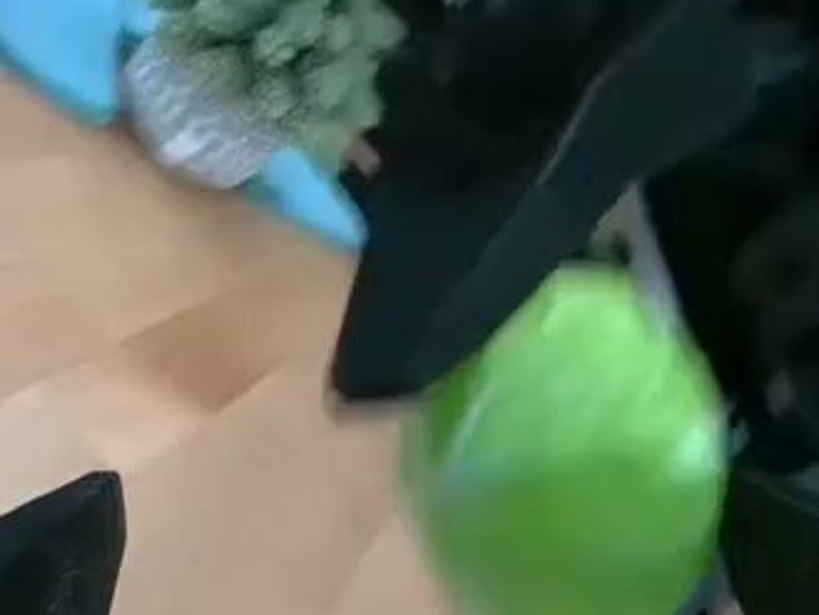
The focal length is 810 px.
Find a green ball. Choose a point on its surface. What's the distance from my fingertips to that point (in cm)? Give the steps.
Where the fingertips would meet: at (401, 507), depth: about 11.0 cm
Green ball: at (563, 441), depth: about 9.2 cm
Ahead = object depth - fingertip depth = 9.2 - 11.0 = -1.8 cm
Right of the fingertips: about 1.7 cm
Down from the fingertips: about -1.0 cm
Distance = sqrt(ahead^2 + right^2 + down^2) = sqrt((-1.8)^2 + 1.7^2 + (-1.0)^2) = 2.7 cm
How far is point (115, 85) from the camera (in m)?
0.43
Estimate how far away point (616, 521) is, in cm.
9.2
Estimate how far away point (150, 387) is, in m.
0.33
